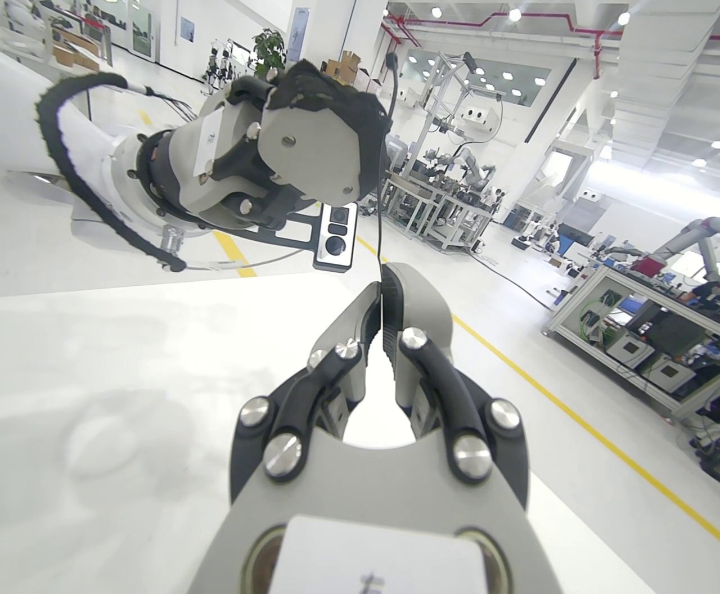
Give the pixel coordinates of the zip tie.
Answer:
[380, 224]

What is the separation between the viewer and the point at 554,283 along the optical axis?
473.7cm

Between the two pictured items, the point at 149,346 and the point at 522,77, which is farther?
the point at 522,77

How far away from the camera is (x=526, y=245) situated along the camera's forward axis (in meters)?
6.060

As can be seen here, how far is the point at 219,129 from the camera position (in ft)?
0.447

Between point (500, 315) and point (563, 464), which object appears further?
point (500, 315)

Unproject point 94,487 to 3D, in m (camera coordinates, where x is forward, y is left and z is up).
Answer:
(0.216, 0.251, -0.184)

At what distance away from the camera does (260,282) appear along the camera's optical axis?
554mm

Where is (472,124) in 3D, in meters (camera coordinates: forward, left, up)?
(4.877, -1.767, 3.004)

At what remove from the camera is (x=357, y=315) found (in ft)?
0.329

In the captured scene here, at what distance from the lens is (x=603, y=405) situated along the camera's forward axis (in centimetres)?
203.2

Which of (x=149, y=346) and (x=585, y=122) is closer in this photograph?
(x=149, y=346)

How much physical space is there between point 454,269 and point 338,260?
340.4cm

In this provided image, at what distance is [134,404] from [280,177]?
336 millimetres

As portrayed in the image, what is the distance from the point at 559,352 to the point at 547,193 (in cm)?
470.2

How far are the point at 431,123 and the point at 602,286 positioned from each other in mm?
3283

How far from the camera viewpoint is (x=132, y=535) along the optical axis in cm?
20.3

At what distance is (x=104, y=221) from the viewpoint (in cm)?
11.7
